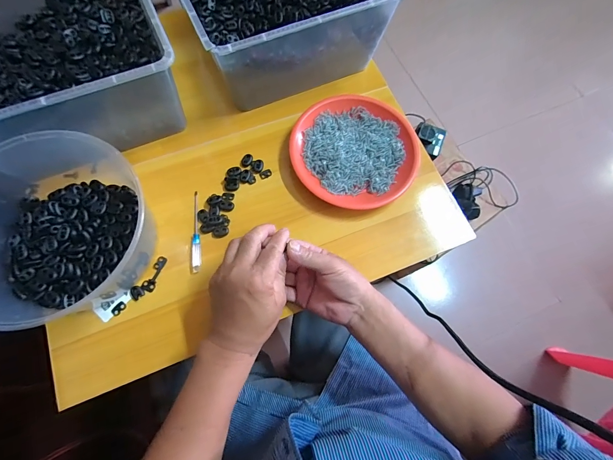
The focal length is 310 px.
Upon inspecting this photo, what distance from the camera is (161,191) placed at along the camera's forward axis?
45.6 cm

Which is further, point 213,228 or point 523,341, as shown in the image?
point 523,341

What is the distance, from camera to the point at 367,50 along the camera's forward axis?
19.96 inches

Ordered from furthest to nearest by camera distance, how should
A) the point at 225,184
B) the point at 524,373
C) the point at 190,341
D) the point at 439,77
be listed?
the point at 439,77, the point at 524,373, the point at 225,184, the point at 190,341

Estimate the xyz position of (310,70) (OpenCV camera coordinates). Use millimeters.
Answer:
(7, -254, 485)

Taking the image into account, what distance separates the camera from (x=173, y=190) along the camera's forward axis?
1.513 feet

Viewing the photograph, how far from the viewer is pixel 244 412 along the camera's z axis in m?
0.457

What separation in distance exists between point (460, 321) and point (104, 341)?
0.900 meters

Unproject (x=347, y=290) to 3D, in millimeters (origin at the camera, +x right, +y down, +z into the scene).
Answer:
(48, 70, 353)

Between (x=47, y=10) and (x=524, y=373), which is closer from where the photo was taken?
(x=47, y=10)

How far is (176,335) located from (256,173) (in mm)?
253

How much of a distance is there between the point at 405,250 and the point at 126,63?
502mm

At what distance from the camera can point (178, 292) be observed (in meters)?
0.415

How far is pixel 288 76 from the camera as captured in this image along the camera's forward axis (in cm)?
47.3

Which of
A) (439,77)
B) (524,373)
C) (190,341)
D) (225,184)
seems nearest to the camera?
(190,341)

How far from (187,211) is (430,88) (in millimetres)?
2011

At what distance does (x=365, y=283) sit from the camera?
1.213ft

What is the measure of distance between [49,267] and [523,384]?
112.5cm

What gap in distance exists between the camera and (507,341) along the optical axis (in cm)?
90.6

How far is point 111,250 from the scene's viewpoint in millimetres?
408

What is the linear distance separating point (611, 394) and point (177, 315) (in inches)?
40.89

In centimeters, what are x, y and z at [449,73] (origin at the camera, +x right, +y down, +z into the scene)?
(84.2, -92.7, 180.5)
